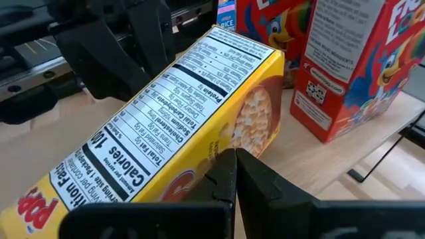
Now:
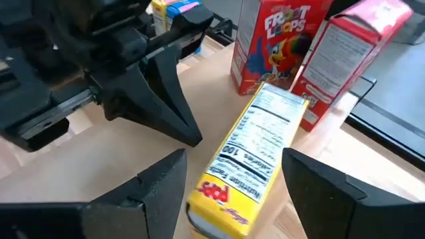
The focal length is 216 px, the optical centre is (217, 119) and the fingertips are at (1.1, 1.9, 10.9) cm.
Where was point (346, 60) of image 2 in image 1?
[356, 14]
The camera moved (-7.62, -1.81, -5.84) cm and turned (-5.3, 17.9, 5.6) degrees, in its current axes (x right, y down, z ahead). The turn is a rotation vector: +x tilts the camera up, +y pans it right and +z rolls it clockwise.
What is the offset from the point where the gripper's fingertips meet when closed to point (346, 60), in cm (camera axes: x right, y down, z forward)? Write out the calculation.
In image 1: (356, 14)
Lens distortion: small
With the camera's turn undone = (356, 14) rotated by (5.3, -17.9, -5.6) degrees = (268, -5)
Disparity in x = 268 - 346 = -78 px
Pixels from centre = 268 - 217 = 51 px
Depth = (focal length · move right - pixels from centre · move ahead) / disparity = (216 · (-7.62) - 51 · (-5.84)) / (-78) = (-1645.92 - (-297.84)) / (-78) = -1348.08 / (-78) = 17.3 cm
Right of the camera ≈ 10.5 cm
Down from the camera ≈ -4.8 cm
From the fingertips = (right, down, depth) - fingertips = (10.5, -4.8, 17.3) - (1.1, 1.9, 10.9) = (9.4, -6.7, 6.4) cm
Would closing now pinch that exact spot? no
